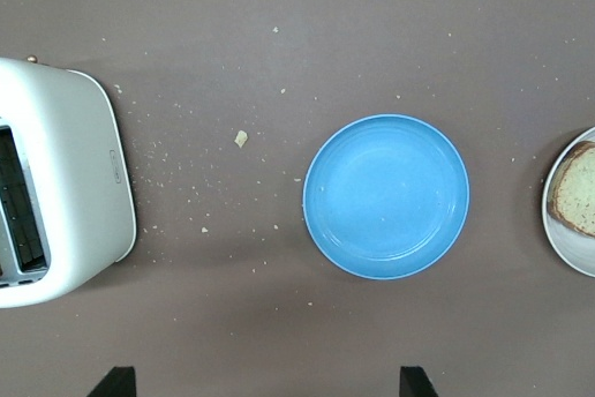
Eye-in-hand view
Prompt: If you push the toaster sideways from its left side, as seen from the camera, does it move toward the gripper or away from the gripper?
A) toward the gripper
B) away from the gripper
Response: A) toward the gripper

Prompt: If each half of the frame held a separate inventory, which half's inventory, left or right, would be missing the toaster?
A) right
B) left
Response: A) right

